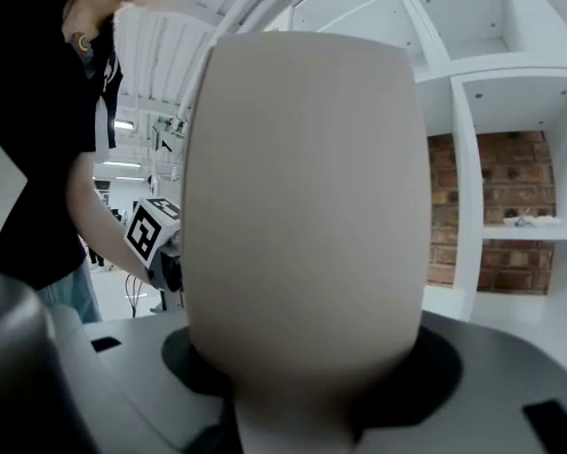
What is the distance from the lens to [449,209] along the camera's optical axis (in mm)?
359

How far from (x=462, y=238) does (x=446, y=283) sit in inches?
8.11

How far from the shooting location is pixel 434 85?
16.8cm

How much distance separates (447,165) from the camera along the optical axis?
13.80 inches

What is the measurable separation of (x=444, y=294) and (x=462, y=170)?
31.5 centimetres

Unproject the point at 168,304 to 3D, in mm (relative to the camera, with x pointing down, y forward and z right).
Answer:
(110, 217, -163)

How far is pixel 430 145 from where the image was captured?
15.01 inches

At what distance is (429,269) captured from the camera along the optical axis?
0.410 m

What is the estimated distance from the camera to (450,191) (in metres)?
0.353

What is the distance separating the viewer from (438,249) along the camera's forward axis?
39.1 cm

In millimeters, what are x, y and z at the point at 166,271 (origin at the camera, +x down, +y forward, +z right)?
(54, 188, -139)

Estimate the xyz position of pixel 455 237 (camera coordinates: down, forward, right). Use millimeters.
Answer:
(40, 350, 483)

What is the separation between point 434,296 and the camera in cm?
33.9

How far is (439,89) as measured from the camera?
0.174 metres
